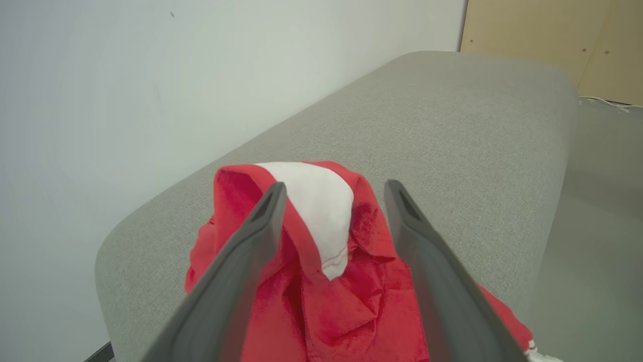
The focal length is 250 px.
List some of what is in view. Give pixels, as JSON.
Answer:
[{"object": "clothing", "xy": [341, 301]}]

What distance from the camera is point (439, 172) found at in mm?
339

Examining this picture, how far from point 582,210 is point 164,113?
1020 millimetres

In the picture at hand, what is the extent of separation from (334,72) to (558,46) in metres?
1.029

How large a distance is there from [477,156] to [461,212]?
4.70 inches

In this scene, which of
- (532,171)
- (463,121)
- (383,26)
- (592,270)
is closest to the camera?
(532,171)

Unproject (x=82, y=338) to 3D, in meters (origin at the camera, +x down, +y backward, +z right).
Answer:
(0.337, -0.493, -0.509)

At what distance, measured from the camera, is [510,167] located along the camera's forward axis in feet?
1.110

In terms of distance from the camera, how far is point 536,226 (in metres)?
0.280

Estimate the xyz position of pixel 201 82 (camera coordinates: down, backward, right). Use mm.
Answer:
(-180, -446, -219)

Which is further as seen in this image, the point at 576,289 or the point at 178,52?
the point at 576,289

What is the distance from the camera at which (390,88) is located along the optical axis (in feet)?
1.812

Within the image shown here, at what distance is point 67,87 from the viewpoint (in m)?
0.323

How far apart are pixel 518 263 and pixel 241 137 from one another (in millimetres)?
529

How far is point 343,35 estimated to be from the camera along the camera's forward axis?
611 mm

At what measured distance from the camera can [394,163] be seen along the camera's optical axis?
14.10 inches

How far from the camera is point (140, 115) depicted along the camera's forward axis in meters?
0.407

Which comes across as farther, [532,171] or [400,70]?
[400,70]
